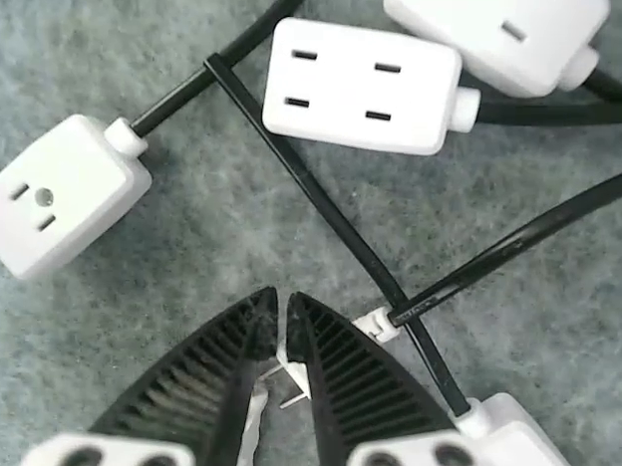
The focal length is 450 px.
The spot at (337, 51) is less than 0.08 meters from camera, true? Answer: Nope
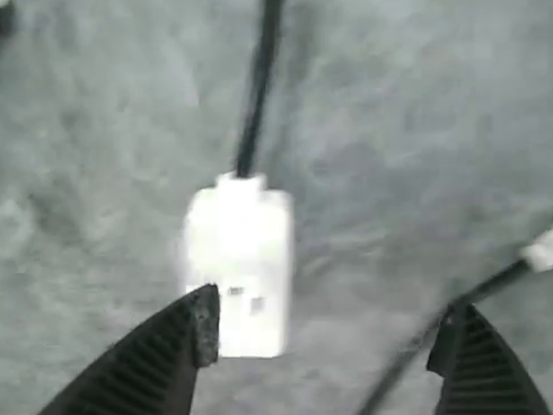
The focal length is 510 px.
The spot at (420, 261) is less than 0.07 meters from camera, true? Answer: Nope
